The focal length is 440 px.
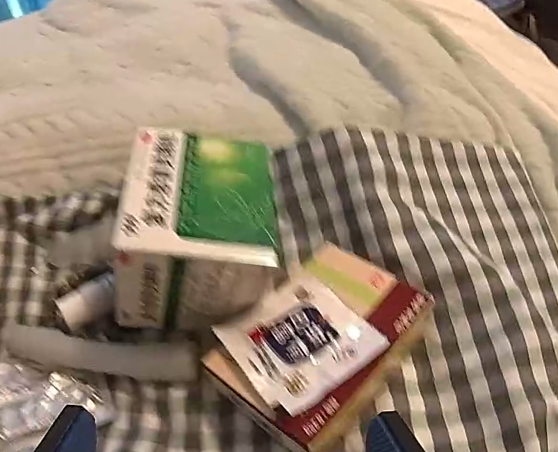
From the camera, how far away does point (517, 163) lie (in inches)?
12.04

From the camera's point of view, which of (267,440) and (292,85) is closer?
(267,440)

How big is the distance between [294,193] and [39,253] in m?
0.193

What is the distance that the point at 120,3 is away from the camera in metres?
0.579

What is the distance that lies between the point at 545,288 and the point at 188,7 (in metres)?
0.521

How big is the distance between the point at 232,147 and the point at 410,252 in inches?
4.74

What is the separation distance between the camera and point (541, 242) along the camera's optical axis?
266 mm

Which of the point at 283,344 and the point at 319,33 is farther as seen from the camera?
the point at 319,33

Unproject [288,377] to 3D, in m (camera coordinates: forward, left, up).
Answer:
(0.195, -0.005, -0.069)

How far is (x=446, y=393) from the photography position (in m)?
0.212

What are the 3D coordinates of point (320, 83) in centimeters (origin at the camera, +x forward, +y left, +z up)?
(37.3, -3.8, 12.5)

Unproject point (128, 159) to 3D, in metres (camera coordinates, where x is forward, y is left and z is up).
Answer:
(0.330, 0.116, 0.055)

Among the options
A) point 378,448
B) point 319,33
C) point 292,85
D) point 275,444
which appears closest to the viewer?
point 378,448

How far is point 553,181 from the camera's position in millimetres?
337

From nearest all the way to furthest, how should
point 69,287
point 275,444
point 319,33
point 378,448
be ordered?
point 378,448, point 275,444, point 69,287, point 319,33

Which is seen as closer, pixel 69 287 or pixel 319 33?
pixel 69 287

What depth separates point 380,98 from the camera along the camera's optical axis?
364 mm

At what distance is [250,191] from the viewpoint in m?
0.228

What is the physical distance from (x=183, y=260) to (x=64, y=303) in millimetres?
102

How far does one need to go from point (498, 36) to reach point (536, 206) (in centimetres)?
45.4

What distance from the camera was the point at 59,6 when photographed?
2.025 ft

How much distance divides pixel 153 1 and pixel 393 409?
0.603 meters

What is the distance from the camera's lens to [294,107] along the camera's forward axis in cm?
35.1
